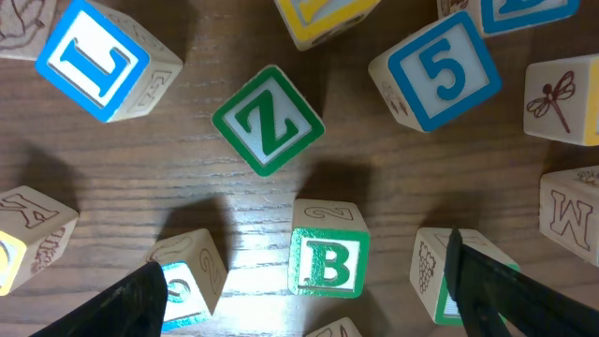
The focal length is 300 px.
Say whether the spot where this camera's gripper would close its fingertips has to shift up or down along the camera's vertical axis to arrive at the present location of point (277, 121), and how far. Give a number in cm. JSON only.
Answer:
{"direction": "up", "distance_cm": 5.1}

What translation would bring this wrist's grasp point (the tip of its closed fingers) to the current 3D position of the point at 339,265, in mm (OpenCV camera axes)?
(17, 4, 24)

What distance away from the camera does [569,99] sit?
109 mm

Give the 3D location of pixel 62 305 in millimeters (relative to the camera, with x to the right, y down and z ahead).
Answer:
(-126, 75, 162)

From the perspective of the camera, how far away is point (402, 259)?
15.2cm

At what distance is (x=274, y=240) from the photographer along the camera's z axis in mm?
150

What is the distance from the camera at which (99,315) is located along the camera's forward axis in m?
0.062

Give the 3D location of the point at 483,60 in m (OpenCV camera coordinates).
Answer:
(0.061, -0.035, 0.099)

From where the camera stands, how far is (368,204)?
0.145m

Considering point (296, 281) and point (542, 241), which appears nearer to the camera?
point (296, 281)

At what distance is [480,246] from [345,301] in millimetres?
71

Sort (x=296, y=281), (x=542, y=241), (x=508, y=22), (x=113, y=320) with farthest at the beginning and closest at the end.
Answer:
1. (x=542, y=241)
2. (x=296, y=281)
3. (x=508, y=22)
4. (x=113, y=320)

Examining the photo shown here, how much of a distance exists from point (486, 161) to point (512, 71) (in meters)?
0.040

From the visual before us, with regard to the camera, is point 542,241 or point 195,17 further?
point 542,241

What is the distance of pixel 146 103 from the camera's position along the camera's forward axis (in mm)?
123

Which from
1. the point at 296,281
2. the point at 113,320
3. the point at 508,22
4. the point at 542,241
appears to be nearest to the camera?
the point at 113,320

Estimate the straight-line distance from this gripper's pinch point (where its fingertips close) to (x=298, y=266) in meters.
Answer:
0.025

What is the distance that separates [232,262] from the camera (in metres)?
0.154

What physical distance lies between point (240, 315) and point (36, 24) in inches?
6.31

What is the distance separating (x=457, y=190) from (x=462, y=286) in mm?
73

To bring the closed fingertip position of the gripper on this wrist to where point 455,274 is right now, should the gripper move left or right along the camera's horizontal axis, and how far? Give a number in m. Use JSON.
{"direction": "right", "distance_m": 0.044}

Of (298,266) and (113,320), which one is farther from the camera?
(298,266)

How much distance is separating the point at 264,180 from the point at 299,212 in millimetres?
25

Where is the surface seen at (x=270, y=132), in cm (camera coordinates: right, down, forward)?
(-0.9, -1.2, 10.6)

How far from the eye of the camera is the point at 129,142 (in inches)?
5.44

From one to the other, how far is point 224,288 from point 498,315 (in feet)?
0.415

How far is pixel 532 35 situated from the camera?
4.91 inches
